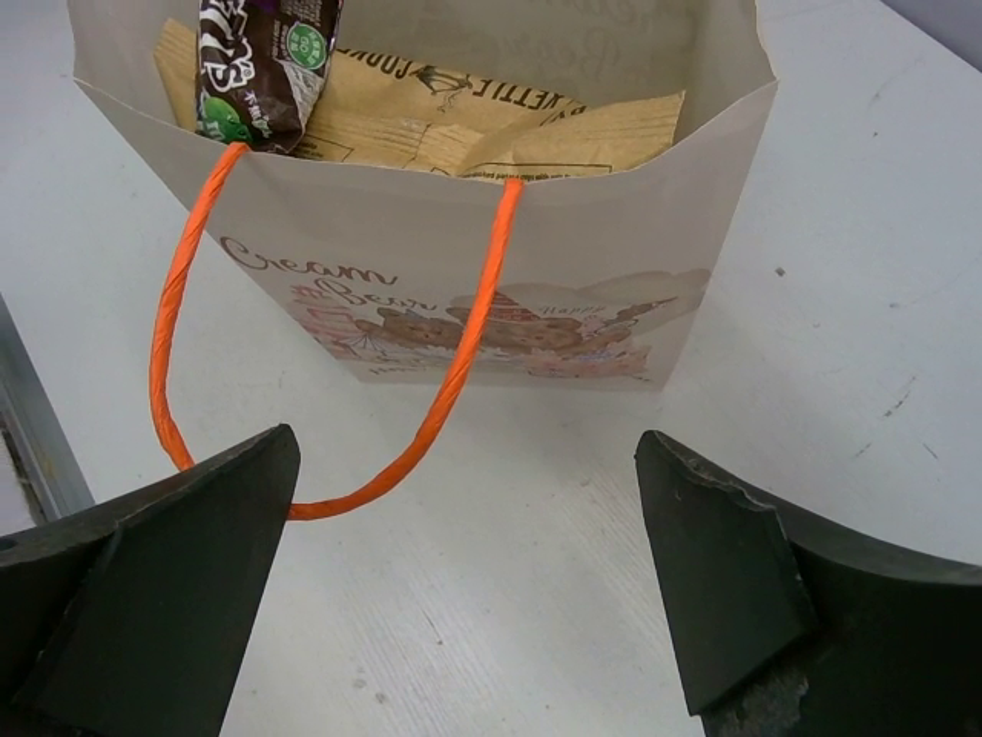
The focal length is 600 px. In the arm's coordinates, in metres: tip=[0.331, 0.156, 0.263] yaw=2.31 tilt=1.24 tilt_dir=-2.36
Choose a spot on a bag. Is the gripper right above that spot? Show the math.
Bag: pixel (370, 252)
Spot straight below the gripper: (524, 536)
Error right in the image ~ -0.043 m
Error up in the image ~ 0.082 m
Image right, in the arm's axes = (cos(yaw), sin(yaw)) = (cos(2.31), sin(2.31)) = (-0.674, 0.739)
Image up, in the arm's axes = (-sin(yaw), cos(yaw)) = (-0.739, -0.674)
Move = error right * image right + error up * image up = -0.043 * (-0.674, 0.739) + 0.082 * (-0.739, -0.674) = (-0.032, -0.087) m
Target = tip + move = (0.331, 0.156) + (-0.032, -0.087) = (0.299, 0.069) m
Length of the move = sqrt((-0.032)**2 + (-0.087)**2) = 0.093 m
Lined up (within 0.02 m)? 0.093 >= 0.02, so no
